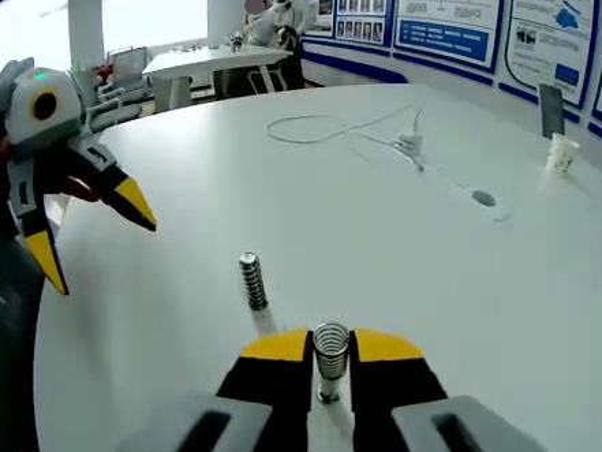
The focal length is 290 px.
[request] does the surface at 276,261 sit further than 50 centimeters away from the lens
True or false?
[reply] false
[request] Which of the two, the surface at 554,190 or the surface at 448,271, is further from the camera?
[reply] surface at 554,190
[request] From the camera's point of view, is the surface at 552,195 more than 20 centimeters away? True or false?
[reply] true
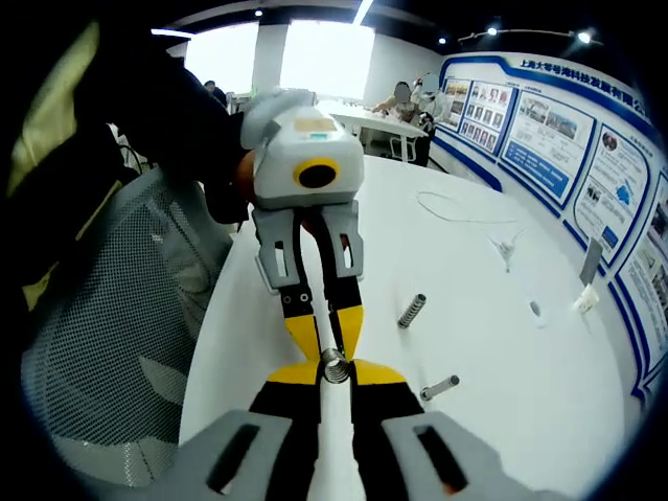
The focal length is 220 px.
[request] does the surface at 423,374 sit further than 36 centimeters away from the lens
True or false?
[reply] false
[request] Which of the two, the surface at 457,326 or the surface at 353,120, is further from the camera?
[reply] surface at 353,120
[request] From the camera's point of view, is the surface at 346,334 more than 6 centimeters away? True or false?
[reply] true
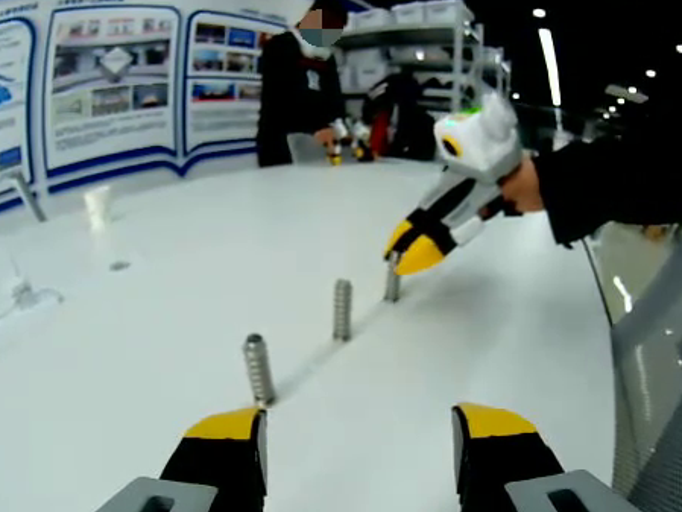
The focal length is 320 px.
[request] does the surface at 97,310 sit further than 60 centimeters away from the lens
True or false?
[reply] false
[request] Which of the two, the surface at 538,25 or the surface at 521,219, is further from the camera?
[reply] surface at 538,25
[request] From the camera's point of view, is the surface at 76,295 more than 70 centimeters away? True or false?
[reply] false
